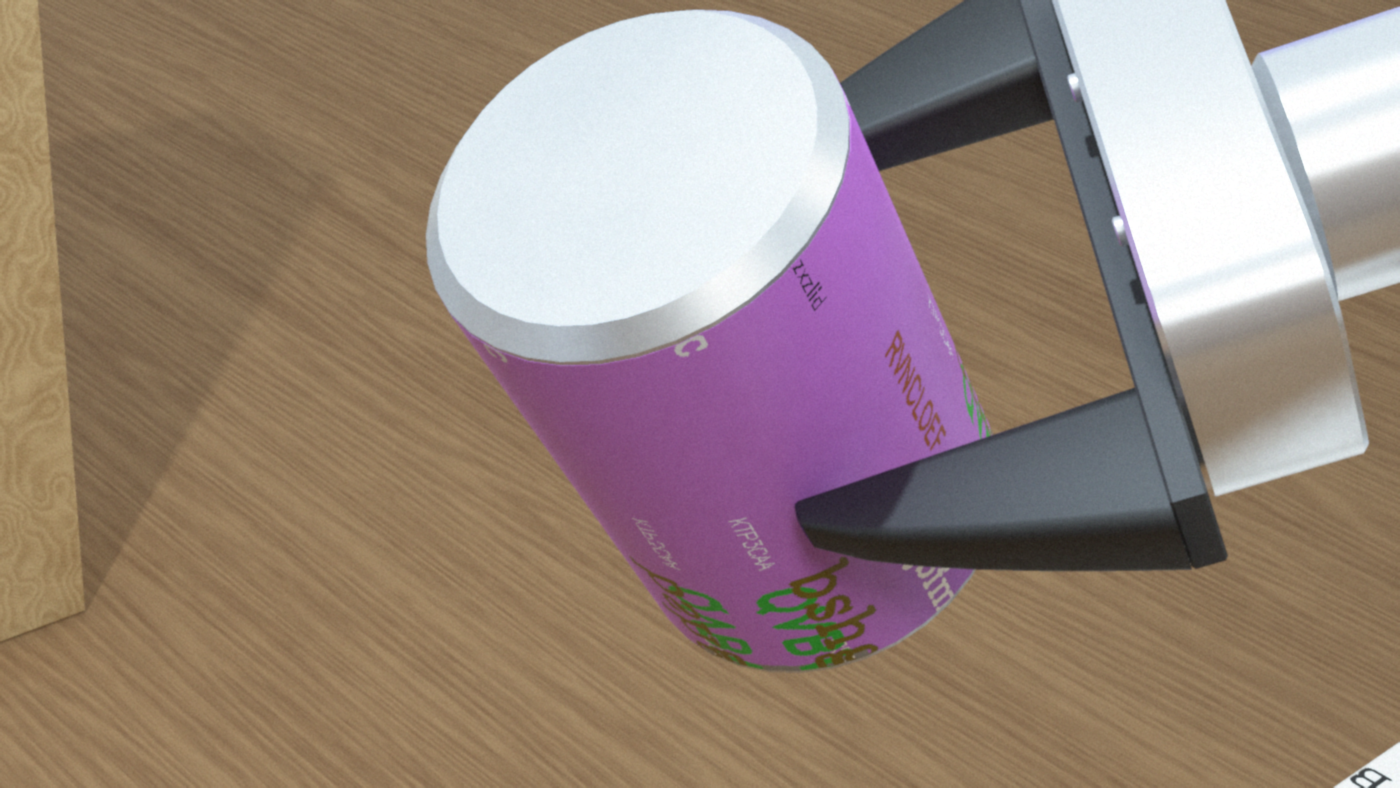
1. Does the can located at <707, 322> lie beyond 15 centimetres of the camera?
Yes.
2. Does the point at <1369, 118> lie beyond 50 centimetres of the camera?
No.
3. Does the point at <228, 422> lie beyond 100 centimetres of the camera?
Yes.
